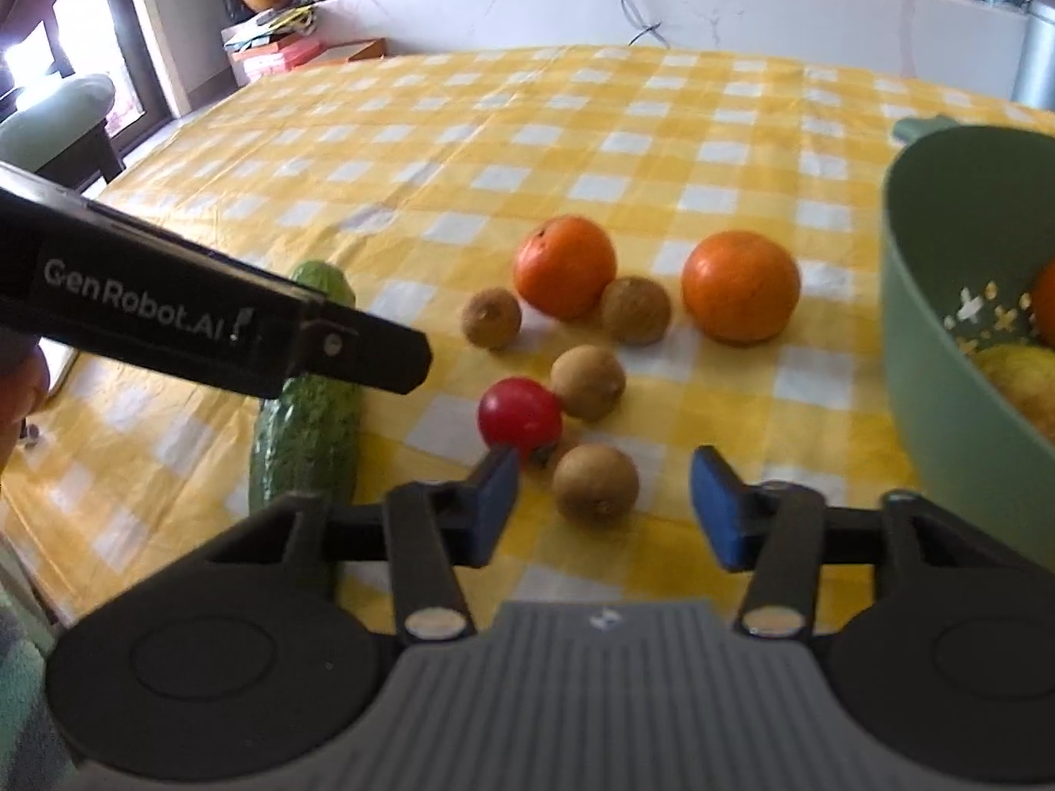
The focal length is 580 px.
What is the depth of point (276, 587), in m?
0.057
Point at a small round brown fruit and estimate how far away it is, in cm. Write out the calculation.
Location: (586, 378)
Edge pixels: (569, 350), (608, 413)
Apparent size = √((608 - 569)² + (413 - 350)²) = 74 px
Actual size ≈ 2.6 cm
Distance from the camera = focal length × actual size / apparent size = 580 × 2.6 / 74 = 20.4 cm
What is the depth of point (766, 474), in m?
0.184
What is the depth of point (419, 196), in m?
0.334
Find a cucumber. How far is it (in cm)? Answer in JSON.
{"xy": [305, 443], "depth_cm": 16.6}
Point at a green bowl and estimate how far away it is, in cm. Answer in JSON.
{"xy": [979, 204], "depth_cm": 20.5}
